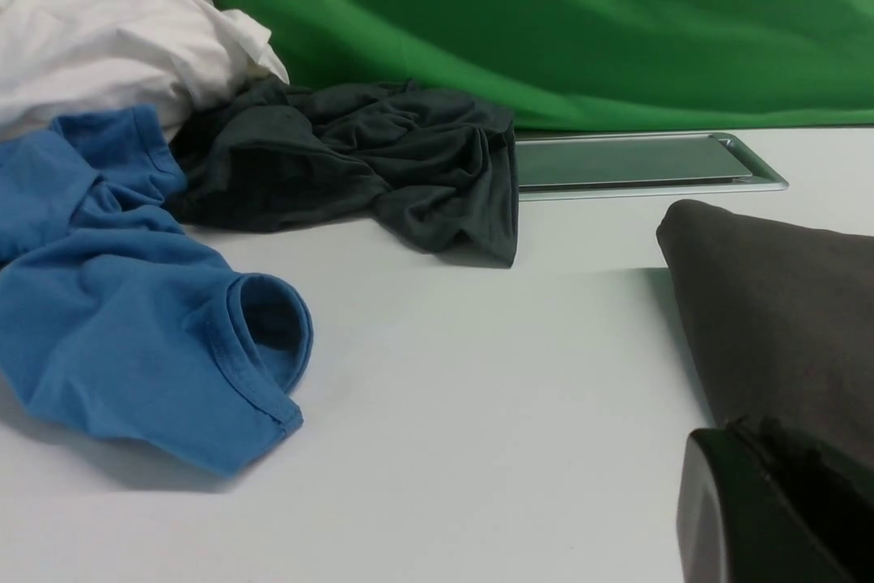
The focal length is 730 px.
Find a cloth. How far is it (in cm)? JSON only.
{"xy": [148, 345], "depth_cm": 31.1}
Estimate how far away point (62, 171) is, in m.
0.41
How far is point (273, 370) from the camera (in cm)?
35.1
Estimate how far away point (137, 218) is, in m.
0.41
